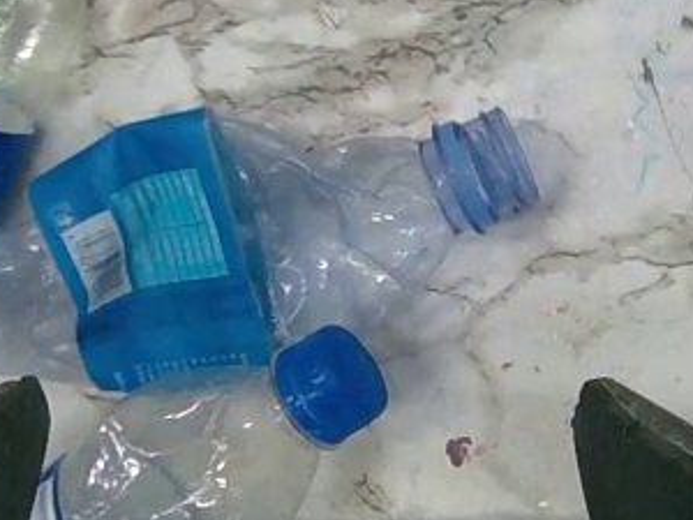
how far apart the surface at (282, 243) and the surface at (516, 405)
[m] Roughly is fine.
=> 0.08 m
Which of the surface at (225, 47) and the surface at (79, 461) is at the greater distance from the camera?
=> the surface at (225, 47)
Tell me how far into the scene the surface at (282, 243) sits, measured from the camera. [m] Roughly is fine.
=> 0.28 m
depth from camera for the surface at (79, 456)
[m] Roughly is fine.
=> 0.26 m
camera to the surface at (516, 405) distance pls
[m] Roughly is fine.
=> 0.26 m
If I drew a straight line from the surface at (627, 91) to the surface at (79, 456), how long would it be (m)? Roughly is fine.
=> 0.19 m
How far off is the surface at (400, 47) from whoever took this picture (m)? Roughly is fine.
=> 0.28 m
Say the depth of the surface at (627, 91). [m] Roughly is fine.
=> 0.25 m
